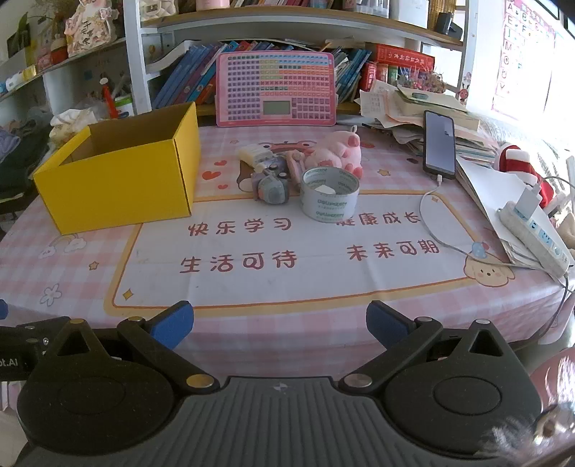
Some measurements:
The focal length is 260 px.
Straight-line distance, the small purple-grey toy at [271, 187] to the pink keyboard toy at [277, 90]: 41 cm.
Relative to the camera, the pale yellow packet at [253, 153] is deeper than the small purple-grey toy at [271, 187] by 10 cm.
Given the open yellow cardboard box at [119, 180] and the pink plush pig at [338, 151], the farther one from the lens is the pink plush pig.
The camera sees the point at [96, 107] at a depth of 61 cm.
